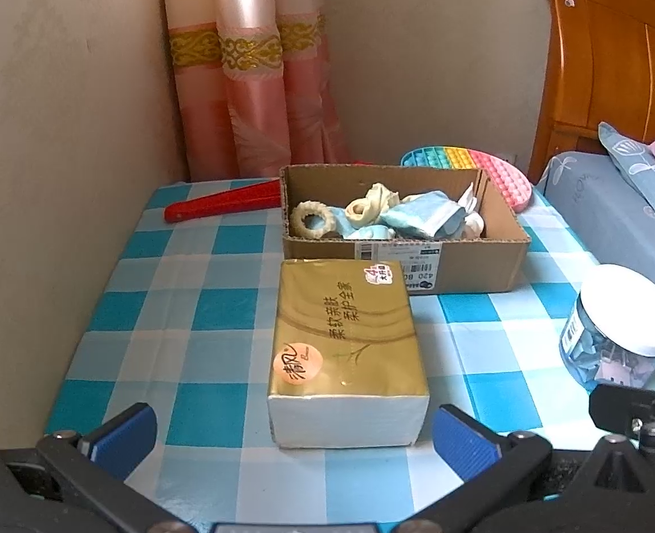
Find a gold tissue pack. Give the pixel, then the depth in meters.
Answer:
(345,346), 0.255 meters

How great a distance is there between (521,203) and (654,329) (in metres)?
0.300

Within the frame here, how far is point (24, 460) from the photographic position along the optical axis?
0.236 ft

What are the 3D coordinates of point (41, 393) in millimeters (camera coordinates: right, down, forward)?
(-222, 95, 266)

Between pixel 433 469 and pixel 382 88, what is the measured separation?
1.105 meters

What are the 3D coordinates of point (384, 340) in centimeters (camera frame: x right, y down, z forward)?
(3.6, 4.5, 26.1)

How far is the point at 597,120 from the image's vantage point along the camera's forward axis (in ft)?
3.257

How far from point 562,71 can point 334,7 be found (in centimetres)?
63.2

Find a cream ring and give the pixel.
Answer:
[312, 219]

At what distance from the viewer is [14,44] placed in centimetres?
22.0

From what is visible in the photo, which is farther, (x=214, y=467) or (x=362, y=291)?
(x=362, y=291)

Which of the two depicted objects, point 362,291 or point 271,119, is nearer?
point 362,291

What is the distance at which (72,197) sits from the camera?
0.335m

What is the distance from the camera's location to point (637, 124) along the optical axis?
990 mm

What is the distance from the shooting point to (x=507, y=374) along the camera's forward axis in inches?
12.27

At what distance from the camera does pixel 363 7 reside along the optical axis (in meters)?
1.000

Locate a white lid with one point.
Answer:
(619,326)

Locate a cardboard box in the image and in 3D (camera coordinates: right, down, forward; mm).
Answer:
(462, 261), at (119, -6, 363)

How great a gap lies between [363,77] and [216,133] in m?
0.625

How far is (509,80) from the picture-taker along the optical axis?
1.119 m

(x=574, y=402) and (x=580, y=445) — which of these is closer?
(x=580, y=445)
